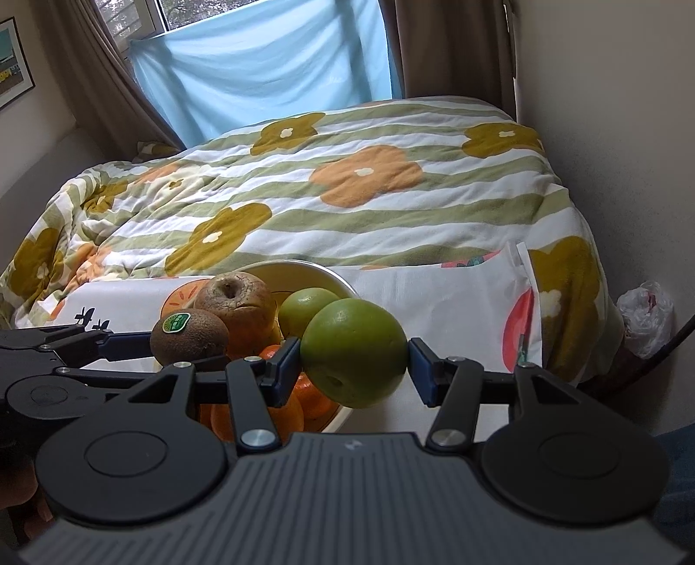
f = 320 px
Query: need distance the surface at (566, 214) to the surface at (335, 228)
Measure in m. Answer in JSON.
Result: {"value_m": 0.47}
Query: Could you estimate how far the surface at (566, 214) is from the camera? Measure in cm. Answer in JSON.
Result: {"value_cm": 51}
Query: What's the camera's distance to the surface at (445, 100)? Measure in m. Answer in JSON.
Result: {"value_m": 1.06}
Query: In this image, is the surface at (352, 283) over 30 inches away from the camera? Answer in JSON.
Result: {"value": false}
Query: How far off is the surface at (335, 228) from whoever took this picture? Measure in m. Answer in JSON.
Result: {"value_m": 0.68}
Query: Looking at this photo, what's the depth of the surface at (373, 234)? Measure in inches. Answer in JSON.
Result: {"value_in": 25}
